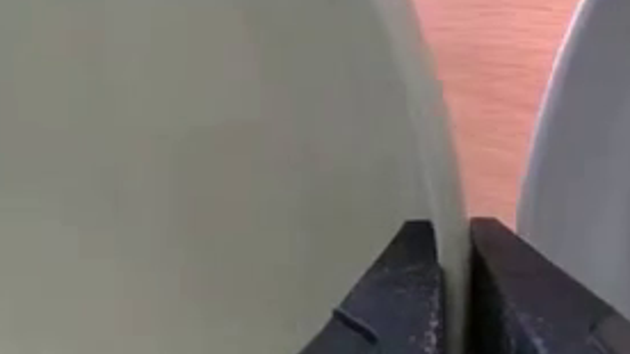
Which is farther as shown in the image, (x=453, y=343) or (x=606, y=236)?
(x=606, y=236)

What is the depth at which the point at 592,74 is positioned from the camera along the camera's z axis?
0.340 feet

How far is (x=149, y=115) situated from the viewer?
156 mm

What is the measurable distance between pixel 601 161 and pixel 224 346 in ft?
0.273

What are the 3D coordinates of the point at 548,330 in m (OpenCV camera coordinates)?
(0.023, 0.015, 0.070)

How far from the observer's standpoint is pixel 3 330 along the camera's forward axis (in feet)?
0.624

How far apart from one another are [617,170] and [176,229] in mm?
89

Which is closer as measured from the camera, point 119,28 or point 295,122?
point 295,122

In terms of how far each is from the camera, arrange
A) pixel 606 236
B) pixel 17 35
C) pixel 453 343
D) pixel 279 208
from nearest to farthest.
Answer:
pixel 453 343 < pixel 606 236 < pixel 279 208 < pixel 17 35

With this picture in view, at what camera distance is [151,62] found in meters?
0.151

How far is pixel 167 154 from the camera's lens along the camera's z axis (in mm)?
155

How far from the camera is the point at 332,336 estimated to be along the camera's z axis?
71mm

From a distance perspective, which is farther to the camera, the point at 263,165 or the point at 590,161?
the point at 263,165

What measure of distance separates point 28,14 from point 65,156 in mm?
33

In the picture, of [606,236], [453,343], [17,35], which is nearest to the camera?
[453,343]

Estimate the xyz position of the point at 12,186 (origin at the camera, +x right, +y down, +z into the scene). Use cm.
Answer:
(-7.3, 0.2, 18.7)

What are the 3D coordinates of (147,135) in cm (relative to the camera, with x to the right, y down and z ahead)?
(-3.4, -0.9, 15.8)

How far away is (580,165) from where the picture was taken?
4.25 inches

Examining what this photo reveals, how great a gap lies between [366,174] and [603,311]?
0.170 ft

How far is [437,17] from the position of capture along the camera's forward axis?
15.1 centimetres

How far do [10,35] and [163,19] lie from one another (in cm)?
5.1

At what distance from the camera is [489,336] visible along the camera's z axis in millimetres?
84

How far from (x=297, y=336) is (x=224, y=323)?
1.9 cm
